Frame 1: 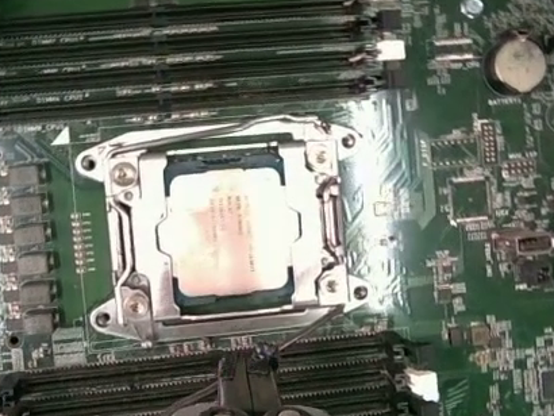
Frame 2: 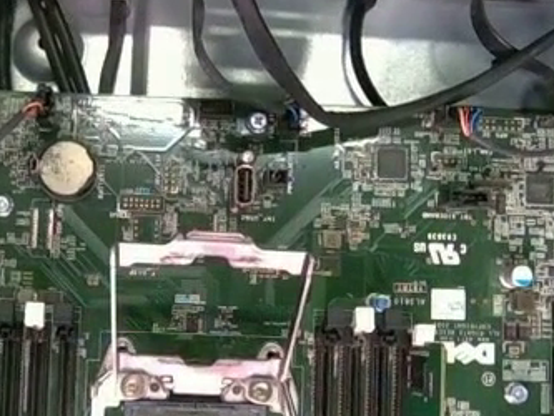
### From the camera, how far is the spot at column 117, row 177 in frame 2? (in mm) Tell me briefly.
Roughly 247 mm.

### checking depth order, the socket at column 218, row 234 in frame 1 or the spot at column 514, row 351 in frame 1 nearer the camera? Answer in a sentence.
It's the socket at column 218, row 234 in frame 1.

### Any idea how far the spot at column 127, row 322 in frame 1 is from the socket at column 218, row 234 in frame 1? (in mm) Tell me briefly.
About 45 mm.

